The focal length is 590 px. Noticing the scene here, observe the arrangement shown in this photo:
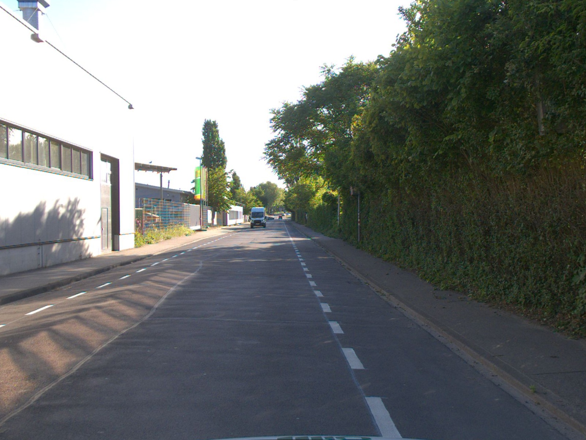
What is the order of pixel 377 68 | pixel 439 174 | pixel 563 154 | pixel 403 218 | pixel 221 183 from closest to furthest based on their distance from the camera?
1. pixel 563 154
2. pixel 377 68
3. pixel 439 174
4. pixel 403 218
5. pixel 221 183

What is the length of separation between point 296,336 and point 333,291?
440 centimetres

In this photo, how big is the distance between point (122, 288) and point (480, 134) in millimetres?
7534

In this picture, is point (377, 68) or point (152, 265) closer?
point (377, 68)

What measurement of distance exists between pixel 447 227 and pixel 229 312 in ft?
22.3

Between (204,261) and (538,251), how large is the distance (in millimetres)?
11435

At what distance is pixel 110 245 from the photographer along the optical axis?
2794 centimetres

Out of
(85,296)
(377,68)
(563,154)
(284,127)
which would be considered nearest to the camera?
(563,154)

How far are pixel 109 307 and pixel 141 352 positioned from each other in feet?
11.7

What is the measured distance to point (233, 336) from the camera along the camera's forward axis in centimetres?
730

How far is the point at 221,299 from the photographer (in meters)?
10.4

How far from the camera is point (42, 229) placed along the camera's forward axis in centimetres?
1932

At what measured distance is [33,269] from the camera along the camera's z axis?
1779 cm

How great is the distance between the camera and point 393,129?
45.5 feet

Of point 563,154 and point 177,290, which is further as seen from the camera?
point 177,290

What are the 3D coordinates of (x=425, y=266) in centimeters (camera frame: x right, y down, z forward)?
(348, 117, 1555)

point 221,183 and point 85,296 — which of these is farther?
point 221,183

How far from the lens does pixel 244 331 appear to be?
24.7 feet

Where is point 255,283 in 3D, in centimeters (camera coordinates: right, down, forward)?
(-81, 132, 1280)

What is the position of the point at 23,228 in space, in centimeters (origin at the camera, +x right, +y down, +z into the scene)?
(-816, 25, 1794)

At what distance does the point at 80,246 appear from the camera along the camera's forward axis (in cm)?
2298

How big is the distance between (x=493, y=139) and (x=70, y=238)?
17.0 m

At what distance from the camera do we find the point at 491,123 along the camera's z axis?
9834 millimetres
